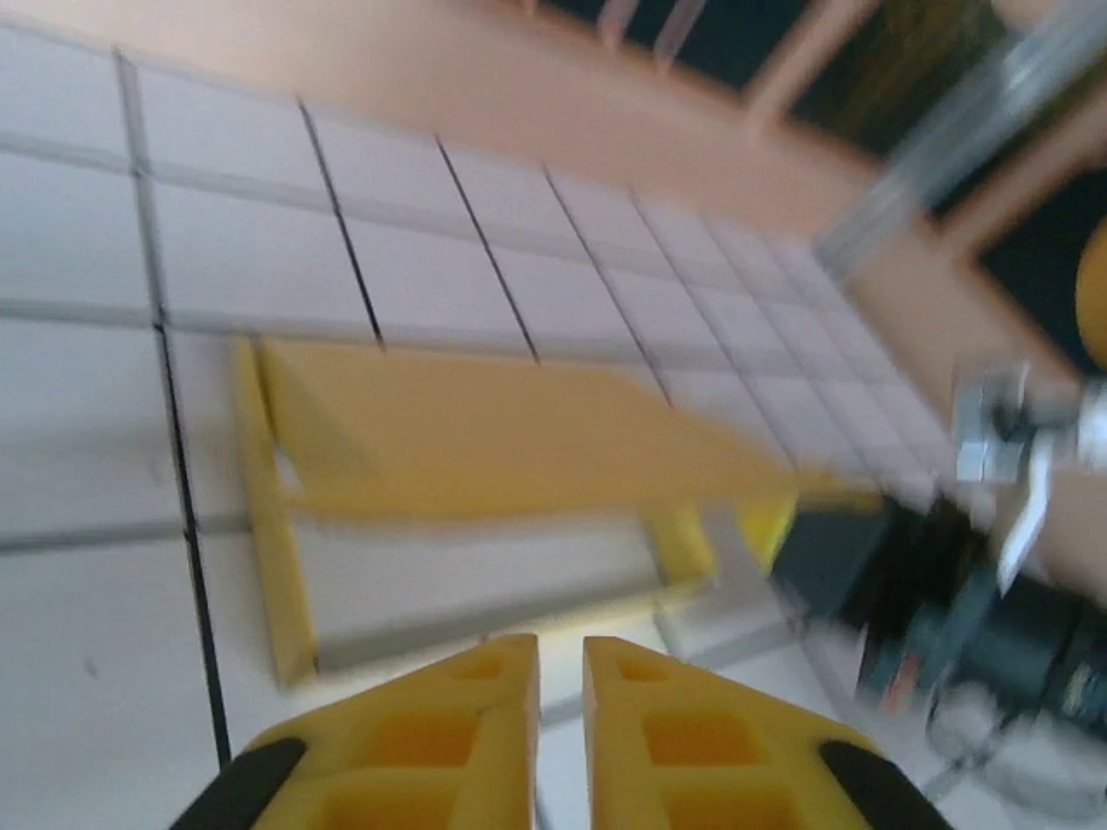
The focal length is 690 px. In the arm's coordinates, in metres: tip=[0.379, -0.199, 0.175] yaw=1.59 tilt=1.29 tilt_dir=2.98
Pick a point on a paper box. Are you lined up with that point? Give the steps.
Paper box: pixel (502, 434)
Where the gripper would land if lowered vertically: below the picture
Offset right in the picture ≈ 0.028 m
Offset up in the picture ≈ 0.127 m
Picture right, in the arm's axes = (cos(yaw), sin(yaw)) = (cos(1.59), sin(1.59)) = (-0.019, 1.000)
Picture up, in the arm's axes = (-sin(yaw), cos(yaw)) = (-1.000, -0.019)
Move = offset right · picture right + offset up · picture up = 0.028 · (-0.019, 1.000) + 0.127 · (-1.000, -0.019) = (-0.128, 0.026) m
Target = tip + move = (0.379, -0.199) + (-0.128, 0.026) = (0.251, -0.173) m
Distance to move = √((-0.128)² + 0.026²) = 0.131 m
Lined up (within 0.02 m)? 0.131 ≥ 0.02, so no
